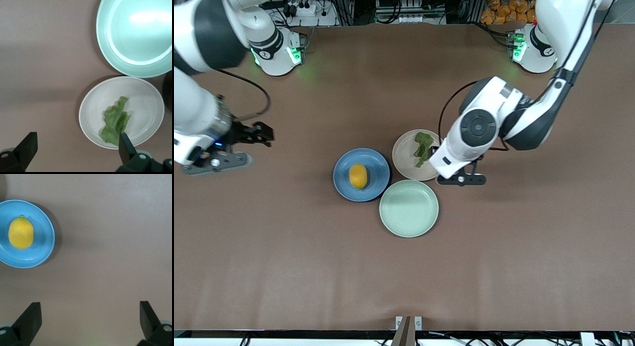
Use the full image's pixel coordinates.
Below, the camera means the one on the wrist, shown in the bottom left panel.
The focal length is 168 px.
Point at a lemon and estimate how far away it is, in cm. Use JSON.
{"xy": [21, 232], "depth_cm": 43.0}
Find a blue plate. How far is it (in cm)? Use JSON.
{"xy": [42, 249], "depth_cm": 49.3}
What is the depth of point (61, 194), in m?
0.466
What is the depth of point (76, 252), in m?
0.515
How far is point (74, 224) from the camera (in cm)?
49.0
